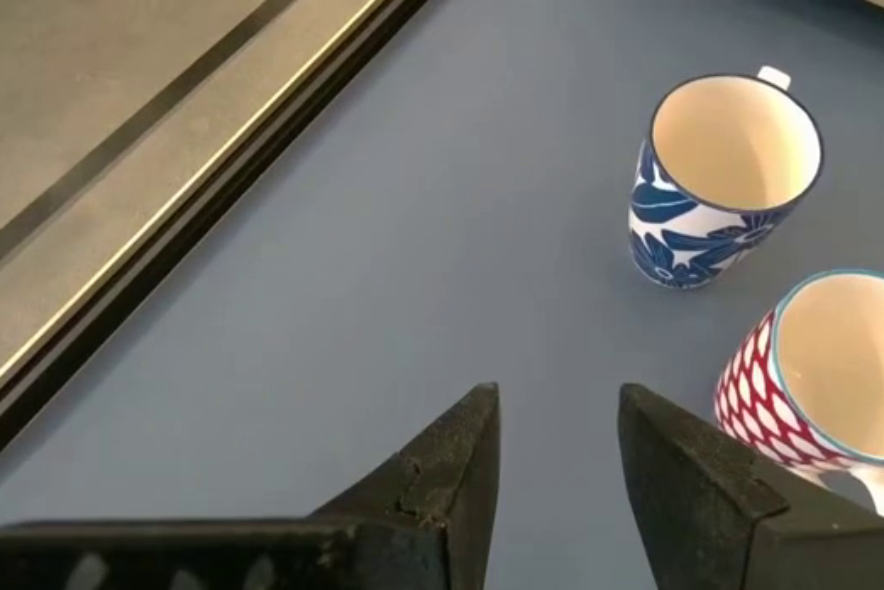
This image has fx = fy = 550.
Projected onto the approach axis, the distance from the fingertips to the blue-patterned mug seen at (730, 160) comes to 21 cm.
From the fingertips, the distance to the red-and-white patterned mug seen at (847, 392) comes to 24 cm.
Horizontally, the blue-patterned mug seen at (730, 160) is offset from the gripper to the right.
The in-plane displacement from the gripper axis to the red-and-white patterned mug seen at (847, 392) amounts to 16 cm right and 8 cm down.
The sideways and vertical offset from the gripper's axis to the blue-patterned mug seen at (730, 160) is 11 cm right and 3 cm up.
